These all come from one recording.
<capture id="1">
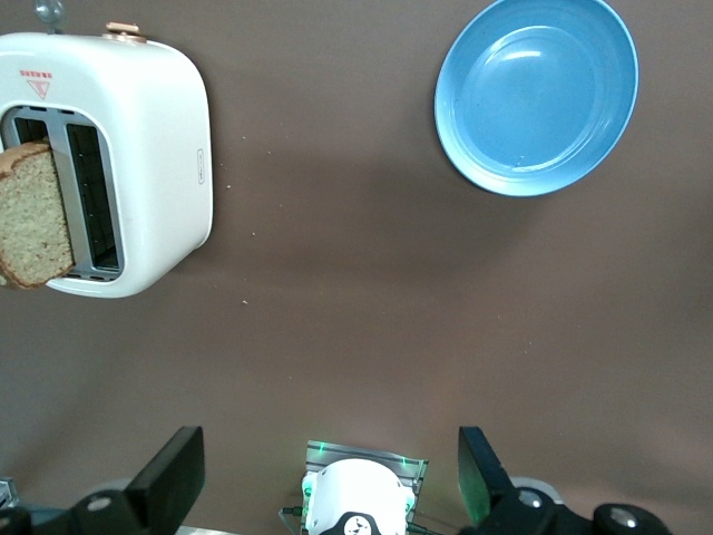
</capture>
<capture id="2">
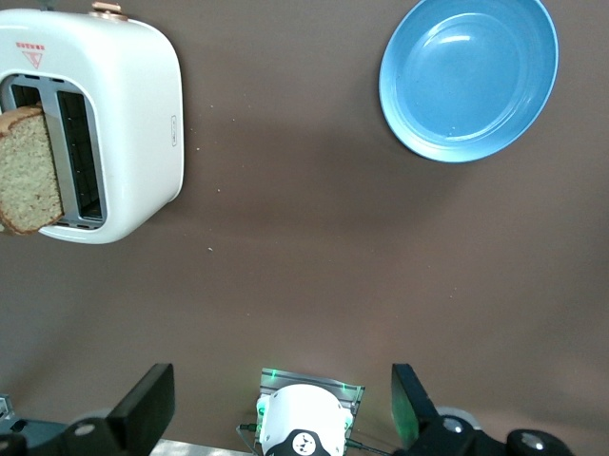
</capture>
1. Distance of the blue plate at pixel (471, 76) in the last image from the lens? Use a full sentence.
The distance between the camera and the blue plate at pixel (471, 76) in the last image comes out to 0.441 m.
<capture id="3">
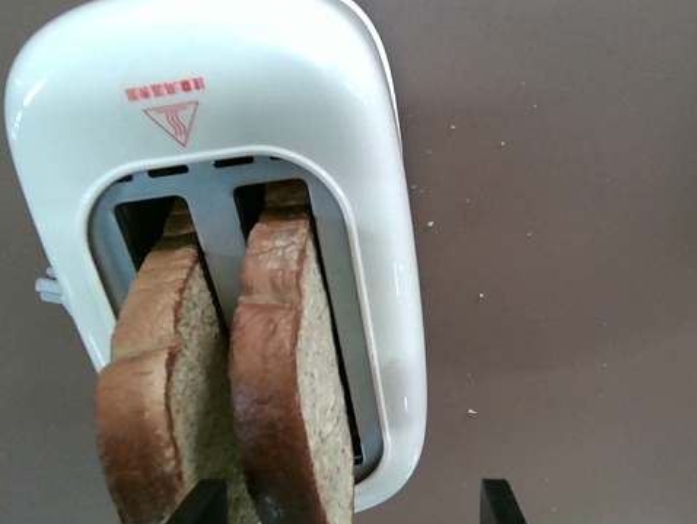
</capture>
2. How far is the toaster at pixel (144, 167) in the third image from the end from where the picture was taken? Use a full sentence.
The toaster at pixel (144, 167) in the third image from the end has a depth from the camera of 0.363 m.
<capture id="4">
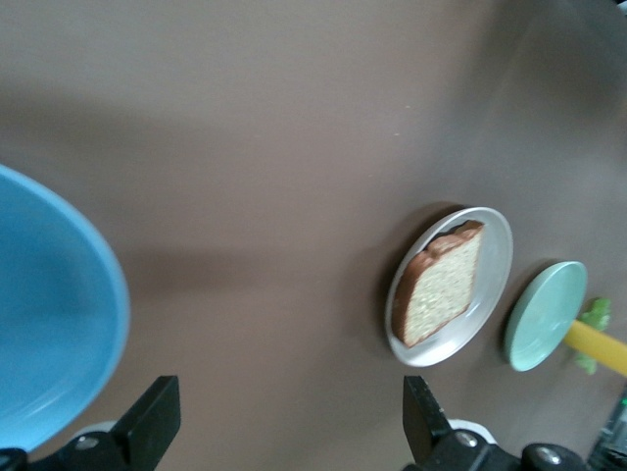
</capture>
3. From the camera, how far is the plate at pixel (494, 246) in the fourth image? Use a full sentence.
In camera coordinates, the plate at pixel (494, 246) in the fourth image has a depth of 0.459 m.
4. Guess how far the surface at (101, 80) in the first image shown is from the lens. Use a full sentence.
The surface at (101, 80) in the first image shown is at a depth of 0.325 m.
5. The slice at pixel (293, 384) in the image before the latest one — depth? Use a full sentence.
The slice at pixel (293, 384) in the image before the latest one sits 0.149 m from the camera.
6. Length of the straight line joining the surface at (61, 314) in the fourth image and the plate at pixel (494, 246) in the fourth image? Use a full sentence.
The real-world distance between the surface at (61, 314) in the fourth image and the plate at pixel (494, 246) in the fourth image is approximately 0.438 m.
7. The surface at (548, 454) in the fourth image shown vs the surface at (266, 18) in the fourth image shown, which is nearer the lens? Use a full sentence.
Comparing how far the surface at (548, 454) in the fourth image shown and the surface at (266, 18) in the fourth image shown are from the camera, the nearer is the surface at (548, 454) in the fourth image shown.
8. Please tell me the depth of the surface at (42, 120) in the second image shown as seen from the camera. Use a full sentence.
The photo places the surface at (42, 120) in the second image shown at a depth of 0.345 m.
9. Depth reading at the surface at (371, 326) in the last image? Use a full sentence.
The photo places the surface at (371, 326) in the last image at a depth of 0.417 m.
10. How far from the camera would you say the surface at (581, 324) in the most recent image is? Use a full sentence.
The camera sees the surface at (581, 324) in the most recent image at a depth of 0.694 m.
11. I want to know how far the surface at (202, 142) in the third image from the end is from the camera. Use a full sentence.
The estimated depth of the surface at (202, 142) in the third image from the end from the camera is 0.506 m.
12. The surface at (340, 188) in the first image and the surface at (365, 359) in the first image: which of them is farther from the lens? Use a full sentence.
Between the surface at (340, 188) in the first image and the surface at (365, 359) in the first image, the one lying at greater depth is the surface at (365, 359) in the first image.
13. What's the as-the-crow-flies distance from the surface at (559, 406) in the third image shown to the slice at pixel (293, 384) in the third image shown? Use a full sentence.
The distance separating the surface at (559, 406) in the third image shown and the slice at pixel (293, 384) in the third image shown is roughly 0.338 m.
